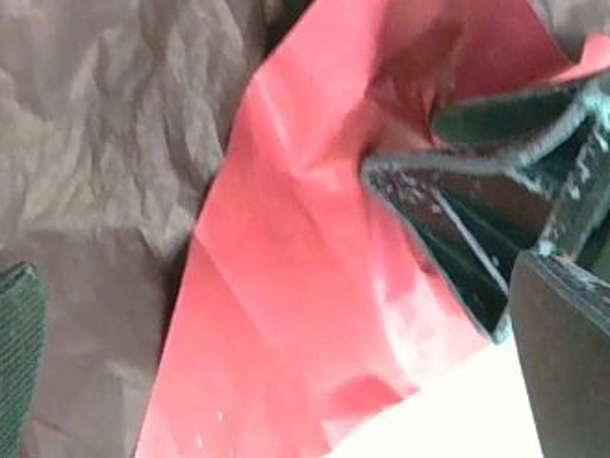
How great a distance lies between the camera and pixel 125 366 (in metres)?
0.249

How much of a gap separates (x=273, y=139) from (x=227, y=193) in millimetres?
24

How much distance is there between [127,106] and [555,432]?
149 mm

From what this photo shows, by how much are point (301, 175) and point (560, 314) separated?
15.7 cm

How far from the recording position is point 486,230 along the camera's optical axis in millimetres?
255

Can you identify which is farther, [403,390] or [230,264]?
[403,390]

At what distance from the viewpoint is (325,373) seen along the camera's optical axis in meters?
0.299

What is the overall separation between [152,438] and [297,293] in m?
0.069

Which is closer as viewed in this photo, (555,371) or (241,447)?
(555,371)

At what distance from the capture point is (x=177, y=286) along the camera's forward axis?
0.259 metres

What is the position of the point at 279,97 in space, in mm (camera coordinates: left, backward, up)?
(9, -265, 44)

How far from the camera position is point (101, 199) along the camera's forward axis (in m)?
0.228

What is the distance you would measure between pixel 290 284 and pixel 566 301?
0.166 metres

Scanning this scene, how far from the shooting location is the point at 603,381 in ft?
0.369

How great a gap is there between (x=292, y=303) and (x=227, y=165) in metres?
0.057

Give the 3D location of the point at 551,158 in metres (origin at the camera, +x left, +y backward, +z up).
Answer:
(-0.066, -0.217, 0.019)

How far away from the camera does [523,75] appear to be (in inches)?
11.96

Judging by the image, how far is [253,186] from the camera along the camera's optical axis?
269 mm

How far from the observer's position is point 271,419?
292 mm

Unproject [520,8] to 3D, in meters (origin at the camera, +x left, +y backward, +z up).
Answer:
(-0.079, -0.290, 0.081)

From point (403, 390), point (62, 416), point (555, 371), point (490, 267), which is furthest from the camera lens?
point (403, 390)

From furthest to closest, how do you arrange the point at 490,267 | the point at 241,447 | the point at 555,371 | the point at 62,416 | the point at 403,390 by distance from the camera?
the point at 403,390, the point at 241,447, the point at 490,267, the point at 62,416, the point at 555,371
